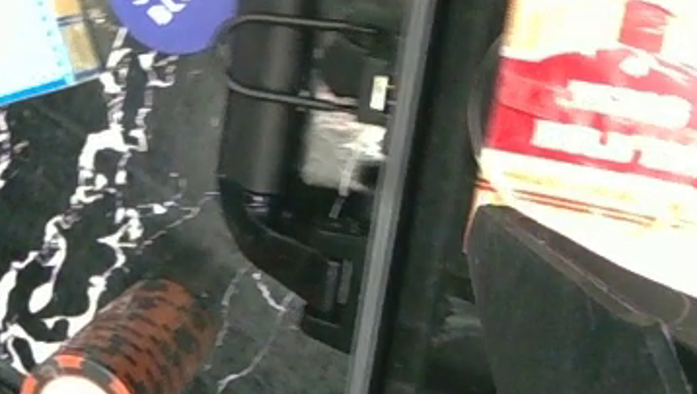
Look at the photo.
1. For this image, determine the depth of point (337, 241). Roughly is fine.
About 0.24 m from the camera.
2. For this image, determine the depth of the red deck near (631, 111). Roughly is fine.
About 0.23 m from the camera.
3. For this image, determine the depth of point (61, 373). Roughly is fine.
About 0.25 m from the camera.
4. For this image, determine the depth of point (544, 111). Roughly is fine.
About 0.23 m from the camera.
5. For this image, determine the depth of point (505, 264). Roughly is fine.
About 0.13 m from the camera.
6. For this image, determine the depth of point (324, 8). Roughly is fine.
About 0.27 m from the camera.
